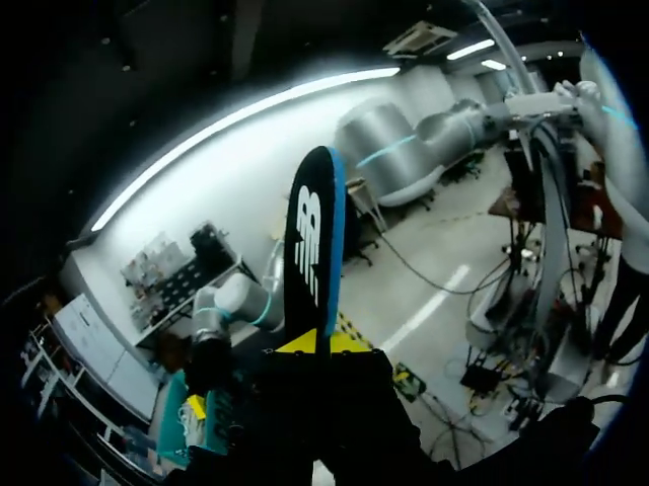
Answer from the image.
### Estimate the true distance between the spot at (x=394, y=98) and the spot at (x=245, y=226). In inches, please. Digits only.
143.1

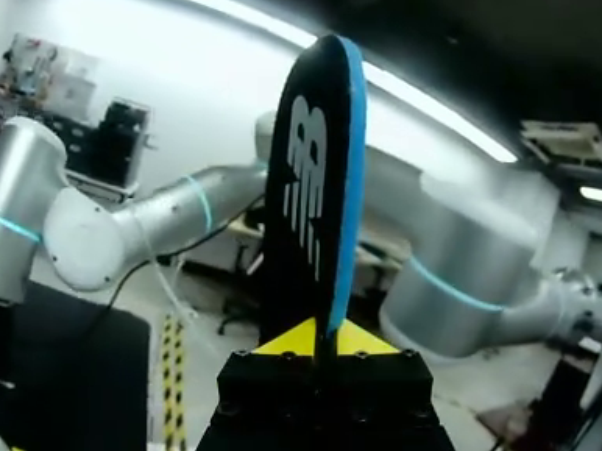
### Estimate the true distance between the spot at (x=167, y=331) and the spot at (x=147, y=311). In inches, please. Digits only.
10.8

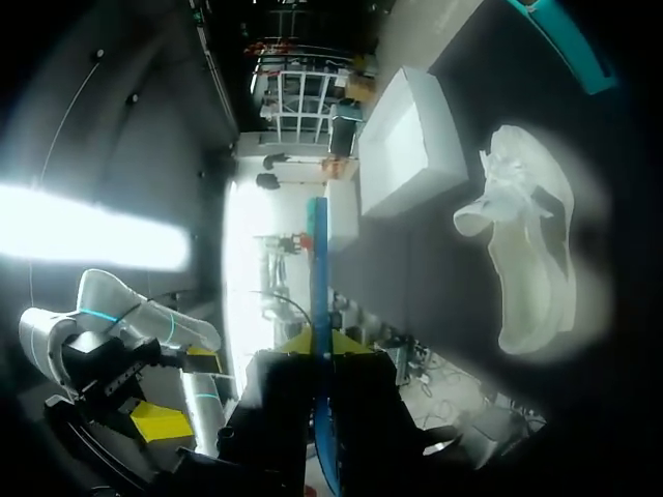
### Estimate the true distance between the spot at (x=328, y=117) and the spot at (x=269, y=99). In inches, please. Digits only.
47.7

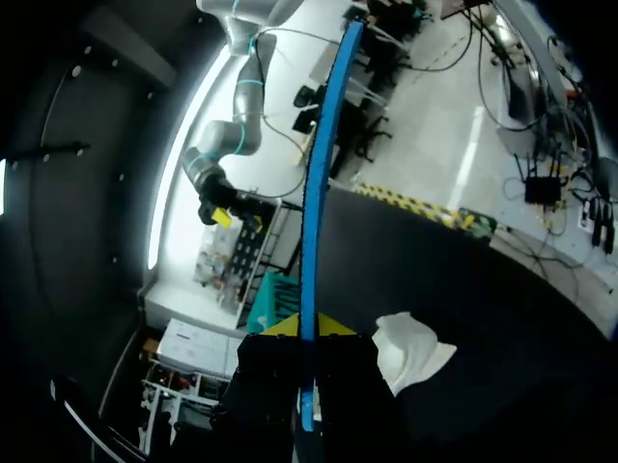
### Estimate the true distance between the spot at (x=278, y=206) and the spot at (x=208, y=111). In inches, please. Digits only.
75.1

